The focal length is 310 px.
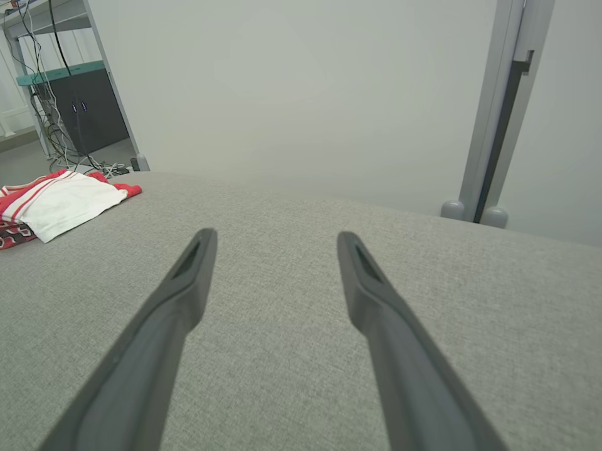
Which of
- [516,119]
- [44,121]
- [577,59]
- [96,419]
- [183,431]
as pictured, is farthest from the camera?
[44,121]

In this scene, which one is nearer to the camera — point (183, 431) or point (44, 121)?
point (183, 431)

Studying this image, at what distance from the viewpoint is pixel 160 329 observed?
0.067m

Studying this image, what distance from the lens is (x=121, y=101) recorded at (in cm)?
92.1

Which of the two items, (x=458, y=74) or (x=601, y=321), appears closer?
(x=601, y=321)

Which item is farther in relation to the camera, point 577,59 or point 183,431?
point 577,59

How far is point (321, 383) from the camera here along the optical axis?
187 millimetres

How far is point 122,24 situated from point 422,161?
2.727 feet

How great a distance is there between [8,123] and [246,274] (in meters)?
3.177

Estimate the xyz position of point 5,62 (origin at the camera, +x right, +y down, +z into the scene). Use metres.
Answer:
(-2.262, -1.250, 2.088)

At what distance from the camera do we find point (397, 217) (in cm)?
36.2

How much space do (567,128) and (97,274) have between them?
25.62 inches

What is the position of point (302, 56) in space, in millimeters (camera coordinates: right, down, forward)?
(2, -331, 594)

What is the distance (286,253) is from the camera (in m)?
0.299

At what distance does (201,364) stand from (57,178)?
1.394ft

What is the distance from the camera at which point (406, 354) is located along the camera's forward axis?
6.7cm

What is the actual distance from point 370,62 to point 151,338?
1.946ft

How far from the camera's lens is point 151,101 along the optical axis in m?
0.858

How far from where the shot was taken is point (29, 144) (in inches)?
88.67

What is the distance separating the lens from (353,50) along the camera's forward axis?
546 millimetres

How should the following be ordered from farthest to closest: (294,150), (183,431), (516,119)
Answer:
(294,150), (516,119), (183,431)

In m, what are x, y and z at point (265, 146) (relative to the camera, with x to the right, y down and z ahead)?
(-0.089, -0.196, 0.747)

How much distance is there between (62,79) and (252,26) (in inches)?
63.68
